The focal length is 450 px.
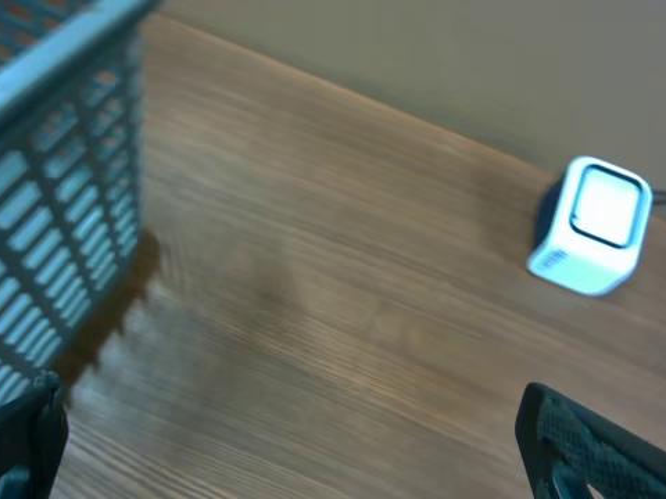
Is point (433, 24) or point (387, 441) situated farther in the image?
point (433, 24)

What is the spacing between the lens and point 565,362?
483 mm

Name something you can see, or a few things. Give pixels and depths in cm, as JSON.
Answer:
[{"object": "plain beige wall", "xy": [473, 57], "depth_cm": 55.5}]

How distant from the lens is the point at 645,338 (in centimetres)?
52.2

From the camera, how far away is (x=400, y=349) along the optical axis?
44.8 cm

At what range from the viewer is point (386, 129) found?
0.601 m

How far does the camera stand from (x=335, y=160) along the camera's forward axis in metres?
0.554

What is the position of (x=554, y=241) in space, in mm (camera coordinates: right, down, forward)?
(229, -8, 490)

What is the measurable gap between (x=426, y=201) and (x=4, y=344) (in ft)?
1.462

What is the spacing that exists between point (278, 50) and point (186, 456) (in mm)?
526

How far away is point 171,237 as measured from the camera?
0.450 m

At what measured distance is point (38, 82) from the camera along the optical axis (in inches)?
6.27

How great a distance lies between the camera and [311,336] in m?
0.433

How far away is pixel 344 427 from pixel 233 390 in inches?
4.07

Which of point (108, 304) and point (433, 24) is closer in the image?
point (108, 304)

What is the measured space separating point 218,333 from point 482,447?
0.262m

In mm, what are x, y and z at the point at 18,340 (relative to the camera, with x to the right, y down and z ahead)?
(-199, 58, 265)

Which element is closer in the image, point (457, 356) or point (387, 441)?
point (387, 441)
